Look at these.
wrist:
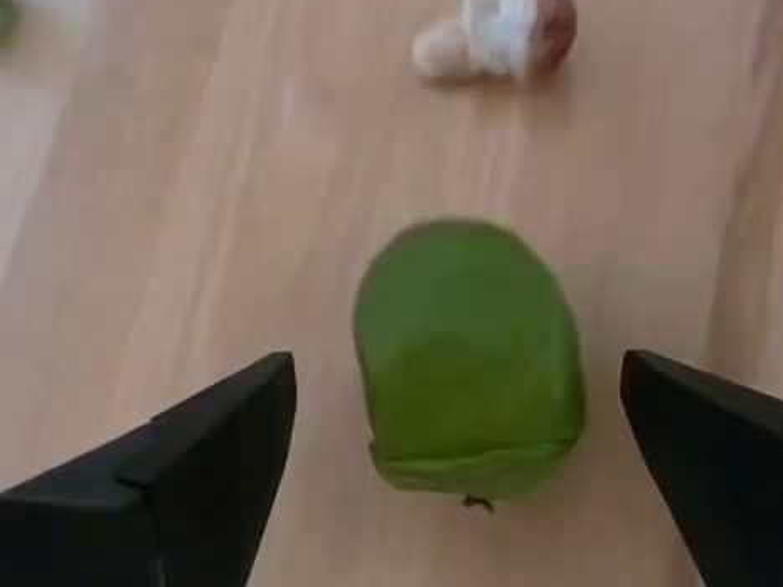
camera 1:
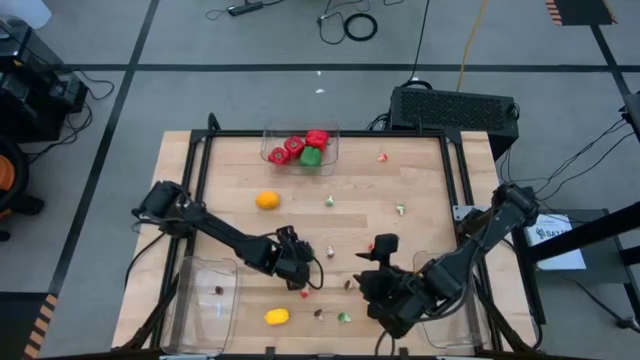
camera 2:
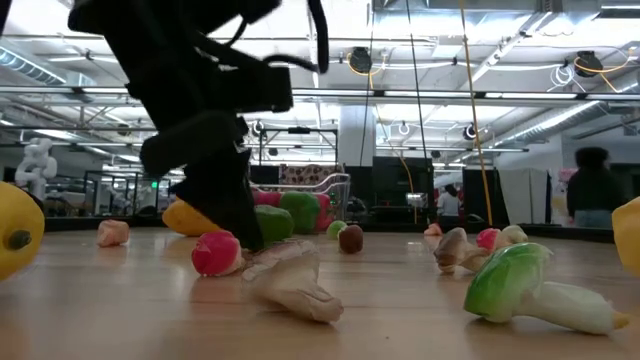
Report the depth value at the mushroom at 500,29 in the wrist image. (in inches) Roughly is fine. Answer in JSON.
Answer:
{"value_in": 5}
